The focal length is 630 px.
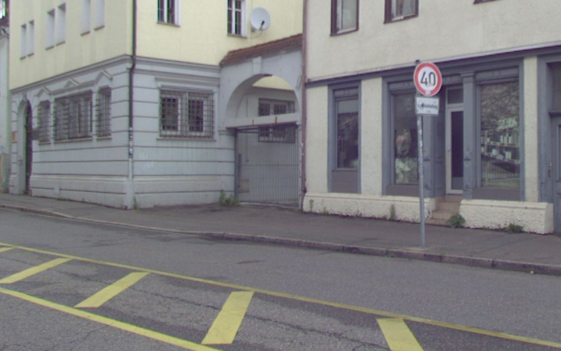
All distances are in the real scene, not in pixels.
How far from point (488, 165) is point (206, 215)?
8.13 m

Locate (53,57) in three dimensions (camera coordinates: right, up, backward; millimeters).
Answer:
(-8384, 4286, -24054)

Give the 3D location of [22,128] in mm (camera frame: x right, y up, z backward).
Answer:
(-10999, 1995, -28086)

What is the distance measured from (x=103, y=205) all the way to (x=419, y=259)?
12782 millimetres

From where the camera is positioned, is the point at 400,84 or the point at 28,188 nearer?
the point at 400,84

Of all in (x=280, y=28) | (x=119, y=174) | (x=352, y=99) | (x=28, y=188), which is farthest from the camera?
(x=28, y=188)

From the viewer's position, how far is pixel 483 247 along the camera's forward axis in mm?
10576

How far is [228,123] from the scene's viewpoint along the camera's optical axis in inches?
822

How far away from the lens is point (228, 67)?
20826mm

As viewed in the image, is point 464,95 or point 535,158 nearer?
point 535,158

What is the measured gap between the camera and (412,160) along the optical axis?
1494 centimetres

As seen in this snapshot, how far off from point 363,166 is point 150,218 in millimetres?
5993

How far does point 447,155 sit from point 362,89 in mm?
2821

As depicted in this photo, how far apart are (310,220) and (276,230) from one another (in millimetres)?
2142

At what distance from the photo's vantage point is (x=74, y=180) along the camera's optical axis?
73.8ft

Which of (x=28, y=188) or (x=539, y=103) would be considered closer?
(x=539, y=103)

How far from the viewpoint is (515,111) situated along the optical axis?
12.7 metres

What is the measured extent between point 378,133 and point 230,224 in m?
4.24

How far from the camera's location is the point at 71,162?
22.9 m

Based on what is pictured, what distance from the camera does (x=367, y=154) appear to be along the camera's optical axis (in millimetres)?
15734

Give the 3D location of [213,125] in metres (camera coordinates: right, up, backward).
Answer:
(-2.20, 1.65, -21.25)

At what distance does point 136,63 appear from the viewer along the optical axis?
1950 centimetres

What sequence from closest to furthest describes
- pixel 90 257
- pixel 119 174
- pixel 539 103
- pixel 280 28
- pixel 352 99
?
pixel 90 257 < pixel 539 103 < pixel 352 99 < pixel 119 174 < pixel 280 28
